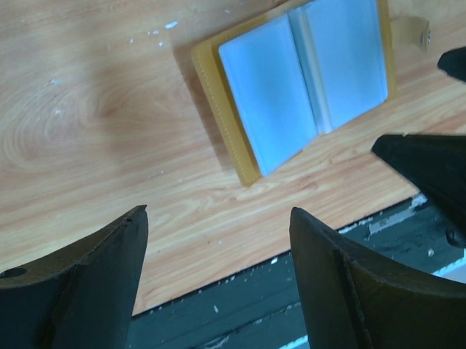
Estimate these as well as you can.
(1) hand lined up w/ the holder at pixel <304, 81> to within 3 centimeters?
Solution: no
(2) how far forward must the claw go to be level with the holder at pixel <304, 81>
(in centimeters) Answer in a sentence.
Solution: I'd say 11.9 centimeters.
